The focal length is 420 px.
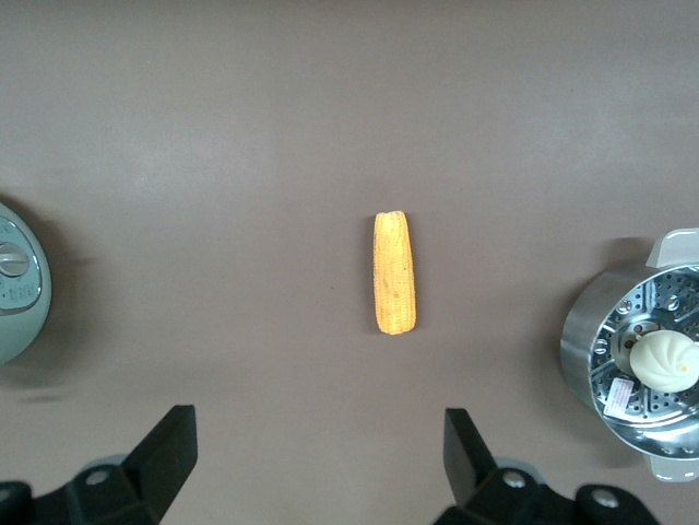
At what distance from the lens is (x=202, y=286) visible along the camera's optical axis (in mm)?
576

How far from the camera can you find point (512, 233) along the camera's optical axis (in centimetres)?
55.1

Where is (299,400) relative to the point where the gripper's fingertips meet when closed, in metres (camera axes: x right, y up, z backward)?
(-0.063, -0.132, -0.430)

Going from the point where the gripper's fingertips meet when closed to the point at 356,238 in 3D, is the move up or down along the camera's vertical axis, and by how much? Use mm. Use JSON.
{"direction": "up", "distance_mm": 93}

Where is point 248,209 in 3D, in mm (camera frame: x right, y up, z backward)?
(-137, 72, -559)

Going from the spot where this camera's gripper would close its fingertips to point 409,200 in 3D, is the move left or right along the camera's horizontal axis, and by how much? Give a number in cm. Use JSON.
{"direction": "right", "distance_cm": 8.5}

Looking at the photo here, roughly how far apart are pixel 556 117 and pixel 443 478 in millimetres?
513

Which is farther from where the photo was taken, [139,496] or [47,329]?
[47,329]

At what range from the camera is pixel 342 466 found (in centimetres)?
60.6

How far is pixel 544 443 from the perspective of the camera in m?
0.590

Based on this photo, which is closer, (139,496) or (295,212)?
(139,496)

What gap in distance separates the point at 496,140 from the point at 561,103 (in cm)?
9.2

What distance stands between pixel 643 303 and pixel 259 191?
1.735 feet

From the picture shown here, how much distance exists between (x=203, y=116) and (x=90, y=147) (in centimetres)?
16.0

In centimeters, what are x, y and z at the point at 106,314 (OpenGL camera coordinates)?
(-34.4, -7.0, -58.7)

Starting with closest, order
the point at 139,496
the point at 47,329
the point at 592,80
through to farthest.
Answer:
1. the point at 139,496
2. the point at 592,80
3. the point at 47,329

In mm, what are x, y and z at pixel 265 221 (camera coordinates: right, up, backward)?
(-114, 57, -561)

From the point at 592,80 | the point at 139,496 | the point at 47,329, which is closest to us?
the point at 139,496

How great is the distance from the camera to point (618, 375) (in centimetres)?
56.9

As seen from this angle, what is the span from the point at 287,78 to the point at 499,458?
1.941 feet

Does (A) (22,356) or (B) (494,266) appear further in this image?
(A) (22,356)

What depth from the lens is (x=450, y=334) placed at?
0.573 meters

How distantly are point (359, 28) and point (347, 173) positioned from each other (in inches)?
6.99

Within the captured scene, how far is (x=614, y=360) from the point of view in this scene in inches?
22.33

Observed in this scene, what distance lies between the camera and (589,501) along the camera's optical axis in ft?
0.314

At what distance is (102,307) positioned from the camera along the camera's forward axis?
1.922 ft

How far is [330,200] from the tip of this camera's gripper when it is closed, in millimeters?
416
